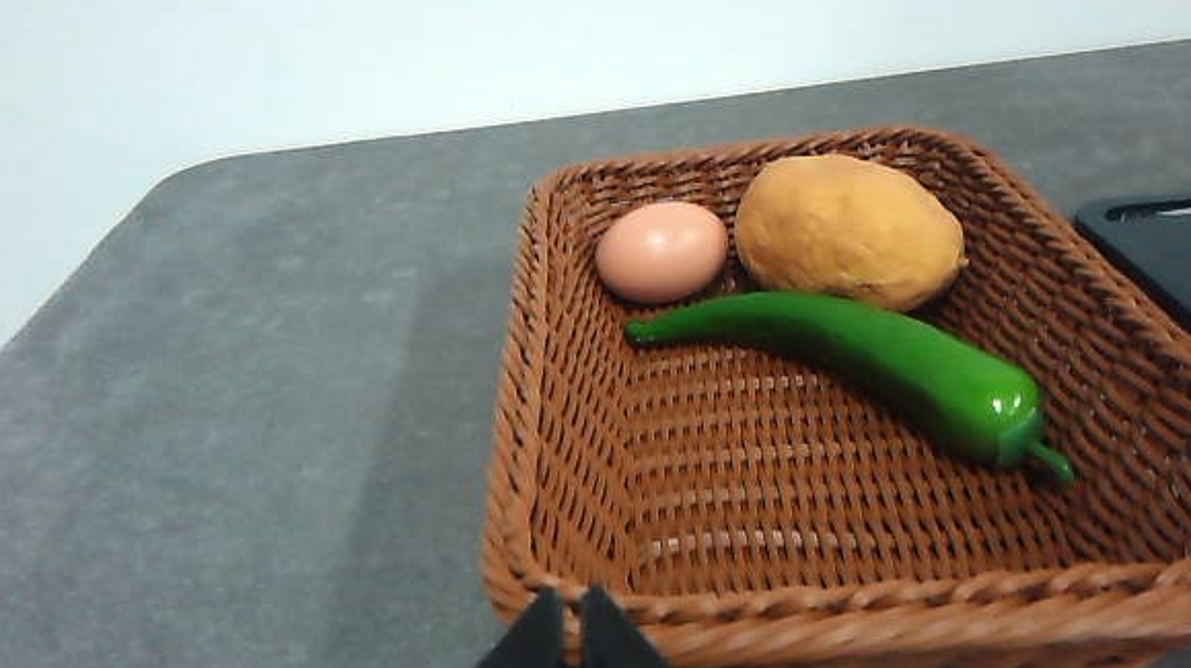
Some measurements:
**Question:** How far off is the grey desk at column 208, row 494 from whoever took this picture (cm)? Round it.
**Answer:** about 35 centimeters

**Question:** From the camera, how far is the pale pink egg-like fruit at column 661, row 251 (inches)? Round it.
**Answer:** about 16 inches

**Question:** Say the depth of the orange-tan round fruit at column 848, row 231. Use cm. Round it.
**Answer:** about 36 centimeters

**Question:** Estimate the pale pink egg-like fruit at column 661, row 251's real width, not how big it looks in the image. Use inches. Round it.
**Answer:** about 2 inches

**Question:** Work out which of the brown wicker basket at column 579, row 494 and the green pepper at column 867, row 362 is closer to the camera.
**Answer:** the brown wicker basket

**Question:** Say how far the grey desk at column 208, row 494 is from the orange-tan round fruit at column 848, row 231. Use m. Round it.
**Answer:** about 0.26 meters

